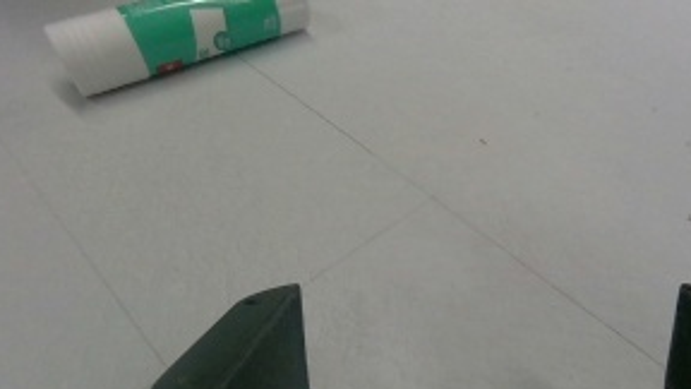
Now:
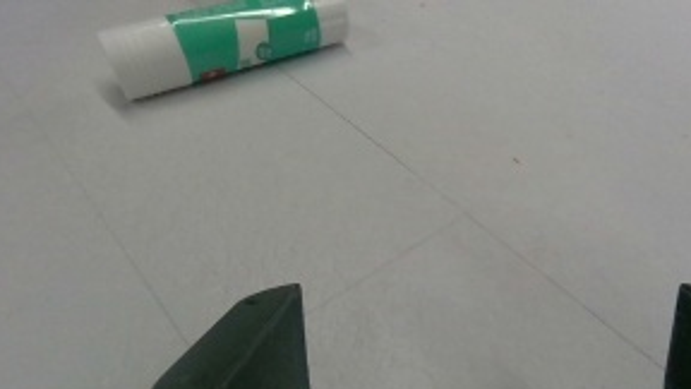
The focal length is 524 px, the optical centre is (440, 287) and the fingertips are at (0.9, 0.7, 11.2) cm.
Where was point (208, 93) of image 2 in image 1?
[167, 86]
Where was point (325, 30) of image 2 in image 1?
[285, 16]
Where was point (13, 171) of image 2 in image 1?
out of view
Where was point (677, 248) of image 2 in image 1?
[648, 223]
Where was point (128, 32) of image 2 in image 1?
[77, 26]
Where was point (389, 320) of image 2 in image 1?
[355, 309]
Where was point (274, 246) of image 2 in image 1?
[237, 239]
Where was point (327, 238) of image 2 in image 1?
[291, 229]
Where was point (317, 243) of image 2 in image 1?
[281, 235]
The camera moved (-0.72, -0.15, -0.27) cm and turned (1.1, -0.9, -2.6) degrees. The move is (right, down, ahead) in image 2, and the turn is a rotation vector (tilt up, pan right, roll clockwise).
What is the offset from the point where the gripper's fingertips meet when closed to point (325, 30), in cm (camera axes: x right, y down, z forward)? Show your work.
Same point in image 1: (285, 16)
Lens distortion: small
With the camera's turn undone = (285, 16) rotated by (-1.1, 0.9, 2.6) degrees = (307, 23)
Shift in x = 307 - 325 = -18 px
Pixels from centre = 307 - 440 = -133 px
Depth = (focal length * move right - pixels from centre * move ahead) / shift = (524 * (-0.72) - (-133) * (-0.27)) / (-18) = (-377.28 - 35.91) / (-18) = -413.19 / (-18) = 23.0 cm
Right of the camera = (x - centre x) * depth / focal length = (325 - 440) * 23.0 / 524 = -5.0 cm
Down from the camera = (y - centre y) * depth / focal length = (30 - 287) * 23.0 / 524 = -11.3 cm
Offset = (right, down, depth) - fingertips = (-5.0, -11.3, 23.0) - (0.9, 0.7, 11.2) = (-5.9, -12.0, 11.8) cm
Is that point where the fingertips would close? no
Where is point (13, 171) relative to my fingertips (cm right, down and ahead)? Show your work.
Same point in image 1: out of view, so can't triangulate
Estimated depth ~ 18.1 cm
Right of the camera ~ -15.0 cm
Down from the camera ~ -4.0 cm
Offset = (right, down, depth) - fingertips = (-15.0, -4.0, 18.1) - (0.9, 0.7, 11.2) = (-15.9, -4.7, 6.9) cm
Is that point where the fingertips would close? no
